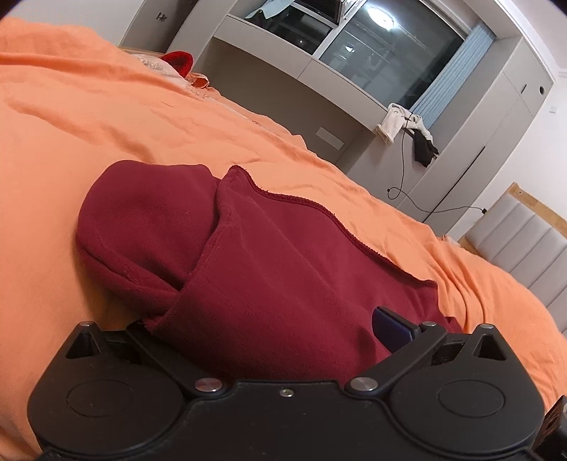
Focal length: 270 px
Question: Please tell me the depth of the surface at (432,88) as seen from the camera.
Answer: 1.87 m

Question: For this image, determine the depth of the surface at (471,191).
Answer: 1.87 m

Question: Which one is more in the foreground, the surface at (449,147) or the surface at (419,62)?
Answer: the surface at (449,147)

Question: Of the surface at (441,273) and the surface at (200,66), which one is farther from the camera?
Answer: the surface at (200,66)

Question: At what distance from the camera does the surface at (74,198) appear?
Answer: 0.12 m

